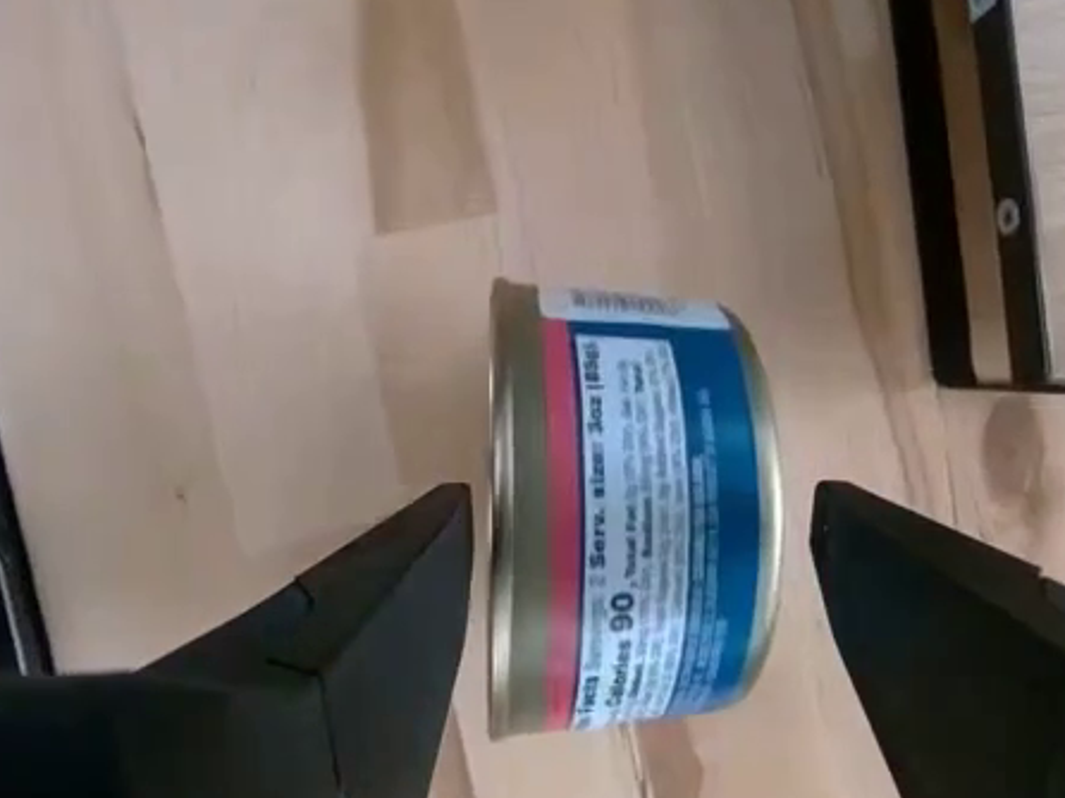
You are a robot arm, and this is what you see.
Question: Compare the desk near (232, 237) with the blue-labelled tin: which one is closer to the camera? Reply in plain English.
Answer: The blue-labelled tin is closer.

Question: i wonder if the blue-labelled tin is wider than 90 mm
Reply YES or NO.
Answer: NO

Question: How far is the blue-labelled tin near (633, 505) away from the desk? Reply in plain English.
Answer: Best guess: 133 mm.

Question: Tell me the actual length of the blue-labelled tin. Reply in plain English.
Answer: Looks like 70 mm.

